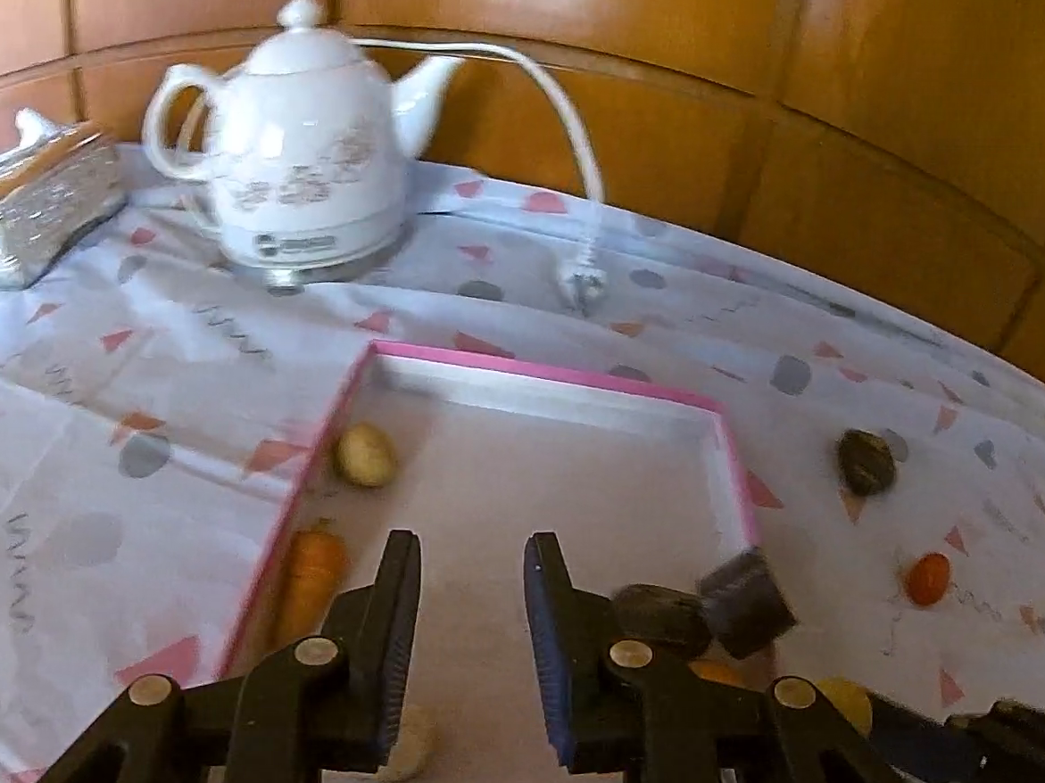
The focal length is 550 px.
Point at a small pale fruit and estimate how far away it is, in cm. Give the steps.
Position in the image: (366, 458)
Edge pixels: (338, 442), (396, 471)
Size in the image = sqrt((396 - 338)^2 + (471 - 442)^2) = 65 px
Physical size ≈ 2.8 cm
Distance from the camera = focal length * physical size / size in the image = 550 * 2.8 / 65 = 23.7 cm
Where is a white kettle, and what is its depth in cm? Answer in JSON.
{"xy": [311, 136], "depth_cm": 30.1}
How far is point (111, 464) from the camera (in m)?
0.23
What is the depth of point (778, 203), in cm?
40.8
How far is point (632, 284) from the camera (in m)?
0.40
